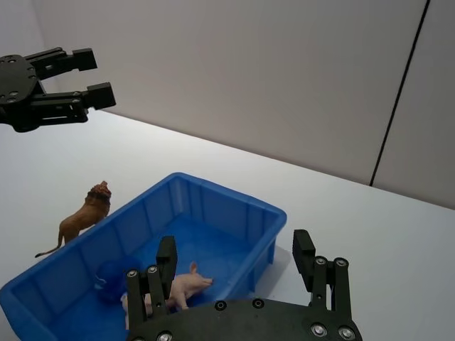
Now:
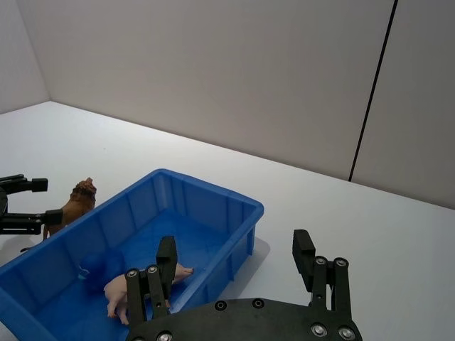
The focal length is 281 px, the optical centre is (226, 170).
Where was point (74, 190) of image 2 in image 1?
[89, 193]
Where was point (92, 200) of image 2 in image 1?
[107, 204]
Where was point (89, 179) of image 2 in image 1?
[104, 183]
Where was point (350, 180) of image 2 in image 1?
[371, 184]
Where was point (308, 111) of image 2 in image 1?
[329, 112]
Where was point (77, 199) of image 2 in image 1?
[92, 203]
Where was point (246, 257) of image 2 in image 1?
[266, 266]
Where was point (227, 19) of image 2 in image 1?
[245, 17]
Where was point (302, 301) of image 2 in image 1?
hidden
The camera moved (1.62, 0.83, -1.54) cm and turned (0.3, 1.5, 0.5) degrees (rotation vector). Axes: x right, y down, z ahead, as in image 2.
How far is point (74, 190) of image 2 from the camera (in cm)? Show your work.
In image 1: (89, 193)
Lens distortion: small
Without the rotation = (89, 193) rotated by (-0.3, -1.5, -0.5) degrees = (80, 196)
Disparity in x = 80 - 74 = 6 px, too small to triangulate
Estimated depth ≈ 39.4 cm
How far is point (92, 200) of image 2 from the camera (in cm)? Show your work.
In image 1: (107, 204)
Lens distortion: small
Without the rotation = (107, 204) rotated by (-0.3, -1.5, -0.5) degrees = (98, 207)
Disparity in y = 207 - 200 = 7 px, too small to triangulate
Estimated depth ≈ 40.3 cm
